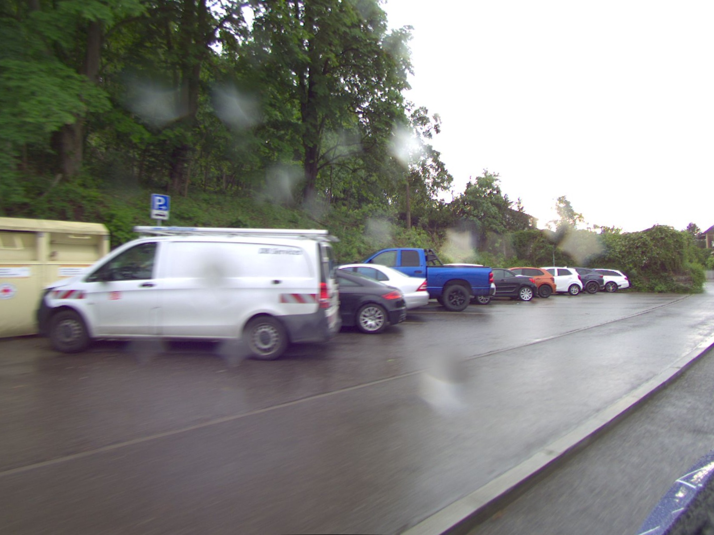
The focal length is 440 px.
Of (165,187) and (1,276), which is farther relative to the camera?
(165,187)

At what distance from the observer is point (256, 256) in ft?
22.1

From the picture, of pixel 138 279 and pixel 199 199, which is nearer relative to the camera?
pixel 138 279

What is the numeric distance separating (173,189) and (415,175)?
81.0 ft

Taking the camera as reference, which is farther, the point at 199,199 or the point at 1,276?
the point at 199,199

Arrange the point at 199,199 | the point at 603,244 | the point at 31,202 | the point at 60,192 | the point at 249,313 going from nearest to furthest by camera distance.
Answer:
the point at 249,313 < the point at 31,202 < the point at 60,192 < the point at 199,199 < the point at 603,244

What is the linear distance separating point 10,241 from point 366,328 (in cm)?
703

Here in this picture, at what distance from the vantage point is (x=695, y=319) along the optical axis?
1247cm

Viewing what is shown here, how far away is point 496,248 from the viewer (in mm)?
38649

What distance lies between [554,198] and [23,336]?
34.5 metres

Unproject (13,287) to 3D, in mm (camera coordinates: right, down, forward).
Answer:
(-6272, 361, 7789)

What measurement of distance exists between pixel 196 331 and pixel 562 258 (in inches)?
1273

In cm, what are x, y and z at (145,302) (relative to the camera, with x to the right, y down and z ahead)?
(-327, 51, 670)

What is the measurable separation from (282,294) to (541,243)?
32.6 meters

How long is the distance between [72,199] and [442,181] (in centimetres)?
3143

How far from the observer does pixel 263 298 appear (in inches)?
260

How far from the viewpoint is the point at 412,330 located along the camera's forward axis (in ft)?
32.1

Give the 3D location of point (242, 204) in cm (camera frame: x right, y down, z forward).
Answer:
(-555, -295, 2122)

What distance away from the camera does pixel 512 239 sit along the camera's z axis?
37.5 metres

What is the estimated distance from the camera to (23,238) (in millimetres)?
8128

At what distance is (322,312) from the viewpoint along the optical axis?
6600mm

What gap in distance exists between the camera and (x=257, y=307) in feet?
21.7

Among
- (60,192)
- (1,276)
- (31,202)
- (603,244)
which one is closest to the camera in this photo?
(1,276)
